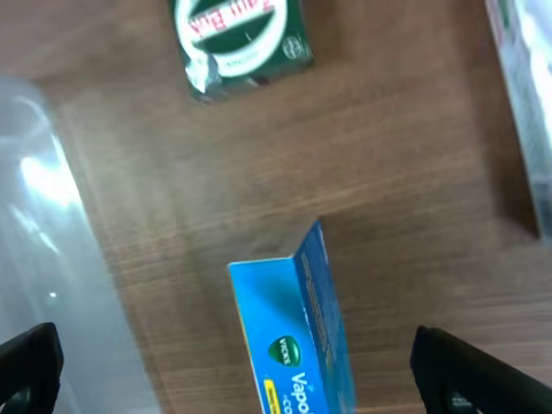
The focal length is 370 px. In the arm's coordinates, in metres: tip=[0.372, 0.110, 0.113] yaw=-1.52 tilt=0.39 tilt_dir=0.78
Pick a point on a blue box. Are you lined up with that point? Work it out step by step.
Blue box: at (281, 281)
Going straight down, the gripper lands at: (276, 288)
Error right in the image ~ 0.001 m
Error up in the image ~ 0.003 m
Image right, in the arm's axes = (cos(yaw), sin(yaw)) = (cos(-1.52), sin(-1.52)) = (0.051, -0.999)
Image up, in the arm's axes = (-sin(yaw), cos(yaw)) = (0.999, 0.051)
Move = error right * image right + error up * image up = 0.001 * (0.051, -0.999) + 0.003 * (0.999, 0.051) = (0.003, -0.001) m
New position = tip + move = (0.372, 0.110) + (0.003, -0.001) = (0.375, 0.109) m
Length of the move = sqrt(0.003**2 + (-0.001)**2) = 0.003 m
Lined up (within 0.02 m)? 0.003 < 0.02, so yes
